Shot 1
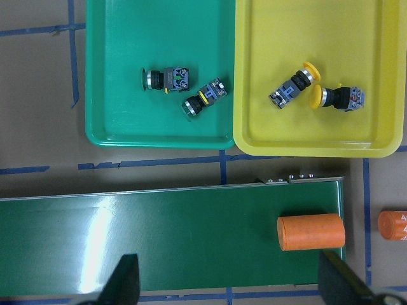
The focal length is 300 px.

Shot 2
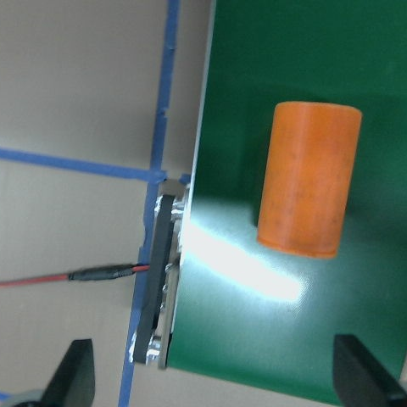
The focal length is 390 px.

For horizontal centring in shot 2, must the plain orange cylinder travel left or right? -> left
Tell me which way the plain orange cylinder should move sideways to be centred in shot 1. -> left
